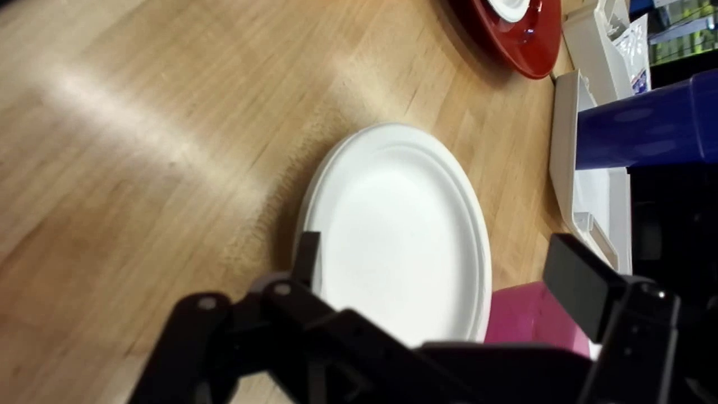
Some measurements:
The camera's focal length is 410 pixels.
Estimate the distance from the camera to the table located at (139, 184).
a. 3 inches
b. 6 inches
b
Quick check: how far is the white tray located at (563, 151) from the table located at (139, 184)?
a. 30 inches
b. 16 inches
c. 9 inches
b
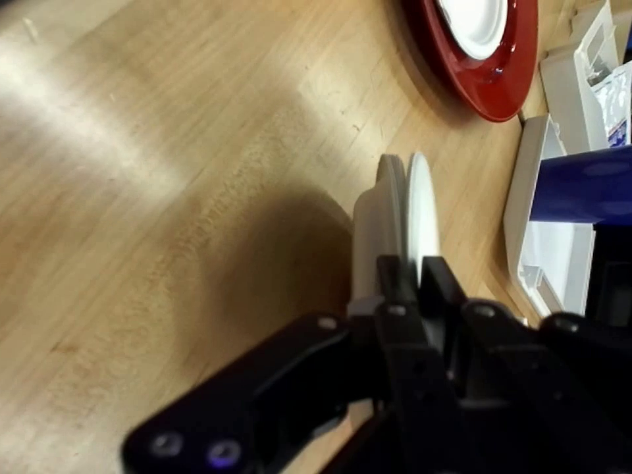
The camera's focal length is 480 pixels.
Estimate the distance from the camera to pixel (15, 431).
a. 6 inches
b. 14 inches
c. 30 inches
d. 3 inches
a
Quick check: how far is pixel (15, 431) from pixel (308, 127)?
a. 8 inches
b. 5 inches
a
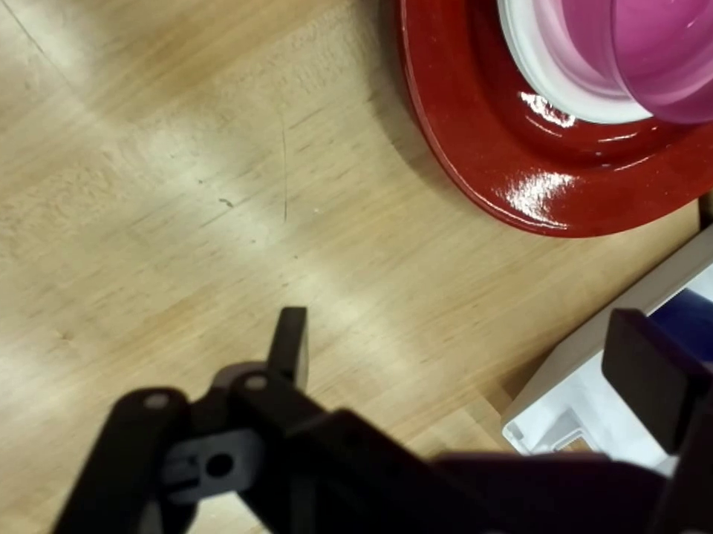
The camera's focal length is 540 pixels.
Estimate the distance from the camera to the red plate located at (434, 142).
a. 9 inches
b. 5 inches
a
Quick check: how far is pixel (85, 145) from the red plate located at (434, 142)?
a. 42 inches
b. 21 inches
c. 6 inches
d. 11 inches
c
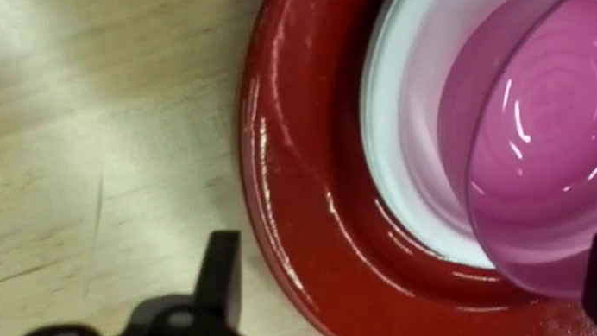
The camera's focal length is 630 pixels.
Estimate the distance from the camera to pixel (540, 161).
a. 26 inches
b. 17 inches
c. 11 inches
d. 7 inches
c
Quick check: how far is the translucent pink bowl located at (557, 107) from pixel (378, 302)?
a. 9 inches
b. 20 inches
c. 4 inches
c
